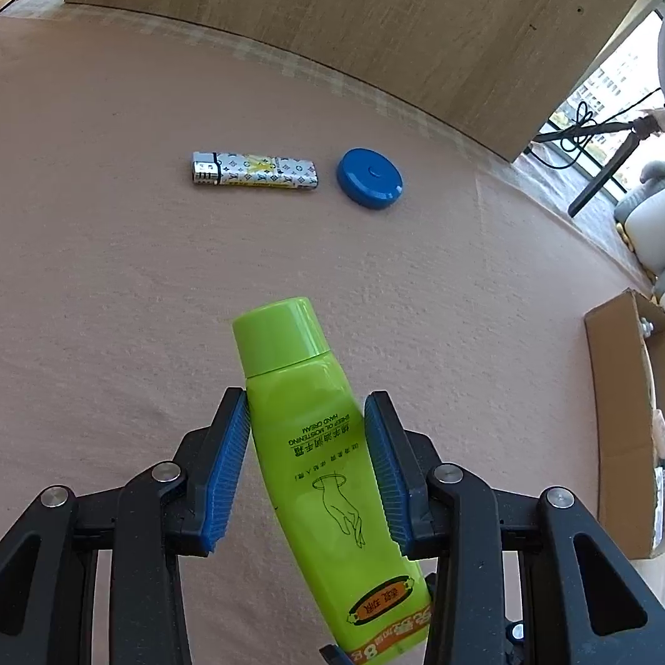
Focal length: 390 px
Suppose the patterned lighter got nudged directly away from the round blue disc. Would it move to the right or left in the image? Answer: left
Suppose someone insists the green hand-cream tube is not farther from the camera than the round blue disc. Are they wrong or right? Answer: right
To bring the camera into contact with one of the patterned lighter or the green hand-cream tube, which needs less travel? Answer: the green hand-cream tube
If the photo were flipped horizontally, which side would the open cardboard box at (624, 415) be on, left or right? Answer: left
If a banner gradually covered the image from the top down, which of the patterned lighter or the green hand-cream tube would be hidden first? Answer: the patterned lighter
Working up from the photo's lower edge, would the green cap at (279, 337) be met sooner than the round blue disc? Answer: yes
